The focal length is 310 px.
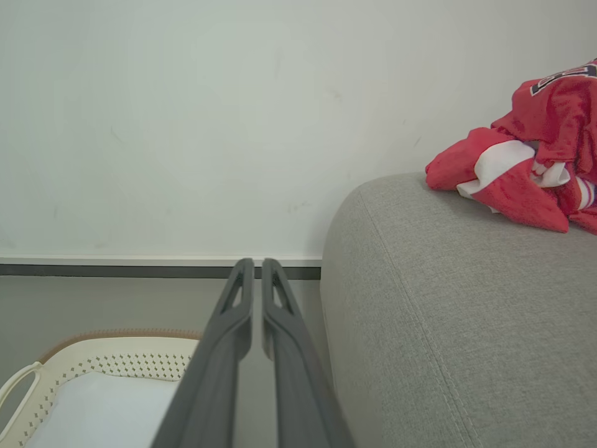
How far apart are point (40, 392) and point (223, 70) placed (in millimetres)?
585

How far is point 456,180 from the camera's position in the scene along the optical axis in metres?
0.38

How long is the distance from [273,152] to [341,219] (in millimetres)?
220

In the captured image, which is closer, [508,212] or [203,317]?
[508,212]

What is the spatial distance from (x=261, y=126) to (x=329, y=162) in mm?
153

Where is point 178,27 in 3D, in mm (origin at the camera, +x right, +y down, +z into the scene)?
(-197, -325, 493)

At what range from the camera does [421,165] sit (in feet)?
2.10

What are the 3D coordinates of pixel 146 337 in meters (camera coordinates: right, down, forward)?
(-0.239, 0.177, 0.435)

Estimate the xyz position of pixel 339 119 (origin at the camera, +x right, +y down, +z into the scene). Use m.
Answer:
(0.072, -0.192, 0.587)

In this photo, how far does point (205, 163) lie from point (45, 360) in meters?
0.44

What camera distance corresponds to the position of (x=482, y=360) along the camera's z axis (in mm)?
219

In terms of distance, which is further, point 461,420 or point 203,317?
point 203,317

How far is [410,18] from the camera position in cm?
51.2

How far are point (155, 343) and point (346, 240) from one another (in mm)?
333

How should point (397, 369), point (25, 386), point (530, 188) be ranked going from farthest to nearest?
point (25, 386)
point (530, 188)
point (397, 369)

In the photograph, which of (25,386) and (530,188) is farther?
(25,386)

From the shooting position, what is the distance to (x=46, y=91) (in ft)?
1.70

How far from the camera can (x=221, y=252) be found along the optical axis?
28.80 inches

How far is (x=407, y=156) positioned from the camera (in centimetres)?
63.1

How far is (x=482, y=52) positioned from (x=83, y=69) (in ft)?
2.26

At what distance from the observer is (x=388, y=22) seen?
1.684 ft

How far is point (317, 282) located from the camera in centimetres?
76.7

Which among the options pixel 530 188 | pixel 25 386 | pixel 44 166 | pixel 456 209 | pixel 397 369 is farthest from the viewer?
pixel 44 166
